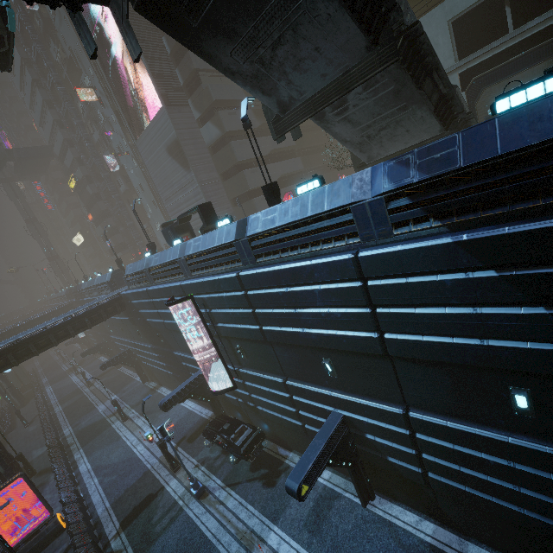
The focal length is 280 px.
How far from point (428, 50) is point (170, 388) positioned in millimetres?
33500

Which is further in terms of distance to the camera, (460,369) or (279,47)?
(279,47)

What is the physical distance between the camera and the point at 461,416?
8.52 metres

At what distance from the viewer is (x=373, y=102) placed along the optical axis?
39.1 feet

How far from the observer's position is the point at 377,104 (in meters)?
12.0

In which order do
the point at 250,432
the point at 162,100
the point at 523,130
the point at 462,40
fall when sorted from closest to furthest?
the point at 523,130 → the point at 250,432 → the point at 462,40 → the point at 162,100

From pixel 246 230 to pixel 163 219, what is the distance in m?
33.3

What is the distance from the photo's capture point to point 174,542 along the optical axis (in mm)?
14602

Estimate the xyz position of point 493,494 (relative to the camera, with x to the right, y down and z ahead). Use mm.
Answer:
(6865, 6892, 8734)

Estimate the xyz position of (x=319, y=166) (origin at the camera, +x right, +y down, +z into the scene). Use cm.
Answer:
(640, -1647, 4134)

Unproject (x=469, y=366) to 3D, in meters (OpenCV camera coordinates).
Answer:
(5.37, 2.51, 7.69)

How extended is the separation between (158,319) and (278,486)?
48.8 ft

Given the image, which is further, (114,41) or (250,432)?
(114,41)

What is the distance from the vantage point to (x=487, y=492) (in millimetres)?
8852

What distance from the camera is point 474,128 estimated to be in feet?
20.1

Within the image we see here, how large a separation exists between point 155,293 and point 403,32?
772 inches

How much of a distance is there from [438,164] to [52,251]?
78.8 metres

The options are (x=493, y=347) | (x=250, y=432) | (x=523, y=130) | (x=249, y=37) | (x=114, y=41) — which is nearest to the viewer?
(x=523, y=130)

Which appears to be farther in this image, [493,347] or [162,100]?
[162,100]

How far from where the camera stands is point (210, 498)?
16141mm

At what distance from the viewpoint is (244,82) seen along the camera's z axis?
32.8ft

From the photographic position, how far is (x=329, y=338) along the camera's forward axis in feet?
34.4

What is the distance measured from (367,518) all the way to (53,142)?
220 ft
